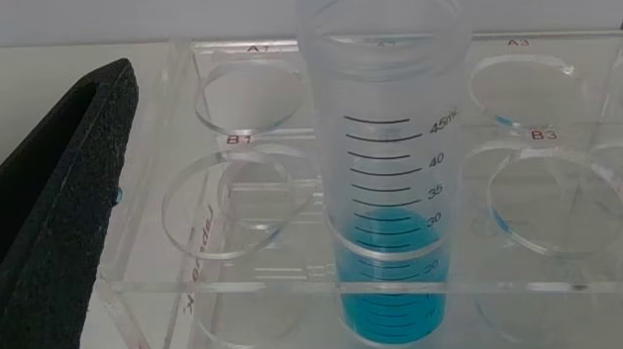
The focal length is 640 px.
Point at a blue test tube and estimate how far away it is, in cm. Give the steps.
Pixel: (386, 162)
Edges: (321, 166), (459, 144)
Size in the image = √((459 − 321)² + (166 − 144)²) = 140 px
Actual size ≈ 2.7 cm
Depth = focal length × actual size ÷ size in the image = 640 × 2.7 ÷ 140 = 12.3 cm
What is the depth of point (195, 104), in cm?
26.7
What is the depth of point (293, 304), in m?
0.208
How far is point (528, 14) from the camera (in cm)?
29.4
